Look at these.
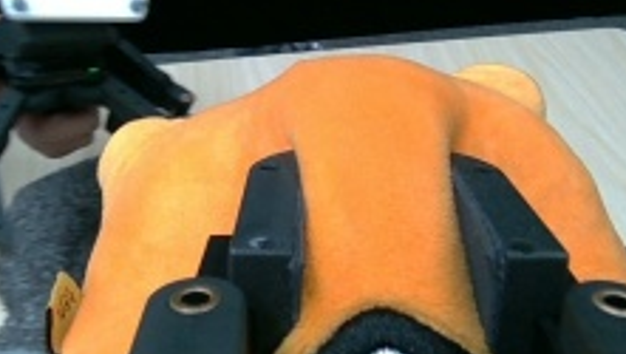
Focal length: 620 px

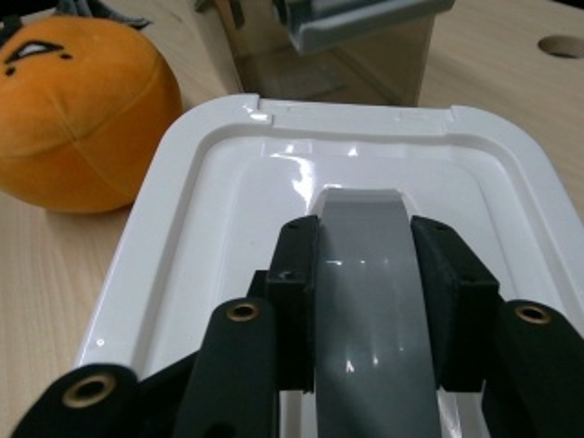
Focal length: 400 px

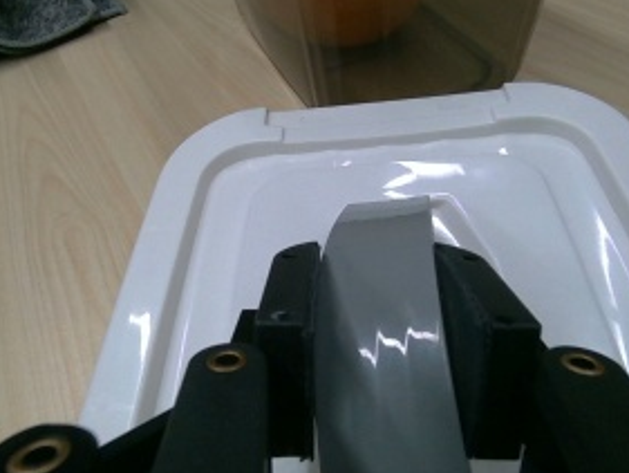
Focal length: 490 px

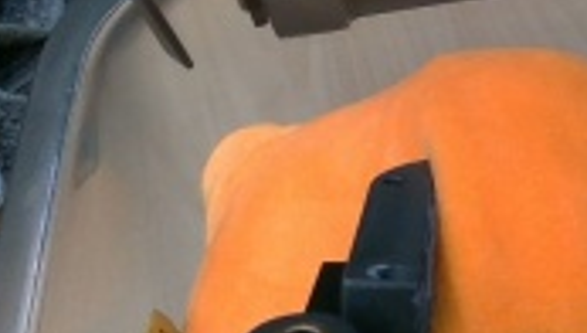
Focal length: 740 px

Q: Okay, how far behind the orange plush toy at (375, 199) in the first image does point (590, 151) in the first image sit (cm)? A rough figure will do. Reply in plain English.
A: The range offset of point (590, 151) in the first image beyond the orange plush toy at (375, 199) in the first image is 41 centimetres.
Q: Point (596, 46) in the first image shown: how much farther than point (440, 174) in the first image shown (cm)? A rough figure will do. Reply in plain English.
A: Measured from the camera, point (596, 46) in the first image shown sits behind point (440, 174) in the first image shown by 51 centimetres.
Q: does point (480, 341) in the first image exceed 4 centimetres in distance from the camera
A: yes
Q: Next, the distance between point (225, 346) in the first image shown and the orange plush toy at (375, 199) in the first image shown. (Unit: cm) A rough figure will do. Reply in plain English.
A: Point (225, 346) in the first image shown and the orange plush toy at (375, 199) in the first image shown are 4 centimetres apart.
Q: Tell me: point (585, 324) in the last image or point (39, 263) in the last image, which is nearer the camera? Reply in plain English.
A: Looking at point (585, 324) in the last image and point (39, 263) in the last image, the camera sits closer to point (585, 324) in the last image.
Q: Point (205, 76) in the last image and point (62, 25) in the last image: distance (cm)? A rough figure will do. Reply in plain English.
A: The distance of point (205, 76) in the last image from point (62, 25) in the last image is about 3 centimetres.
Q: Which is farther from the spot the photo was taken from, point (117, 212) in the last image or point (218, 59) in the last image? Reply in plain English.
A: Between point (117, 212) in the last image and point (218, 59) in the last image, the more distant from the lens is point (218, 59) in the last image.
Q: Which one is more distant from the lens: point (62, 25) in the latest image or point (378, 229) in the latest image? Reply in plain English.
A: Of point (62, 25) in the latest image and point (378, 229) in the latest image, the more distant from the viewpoint is point (62, 25) in the latest image.
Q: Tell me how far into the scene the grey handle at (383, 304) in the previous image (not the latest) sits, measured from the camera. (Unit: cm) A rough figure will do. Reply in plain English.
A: The camera depth at the grey handle at (383, 304) in the previous image (not the latest) is 8 centimetres.
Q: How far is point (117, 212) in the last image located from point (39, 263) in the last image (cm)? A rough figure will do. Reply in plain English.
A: Measured in 3D, the distance from point (117, 212) in the last image to point (39, 263) in the last image is 2 centimetres.
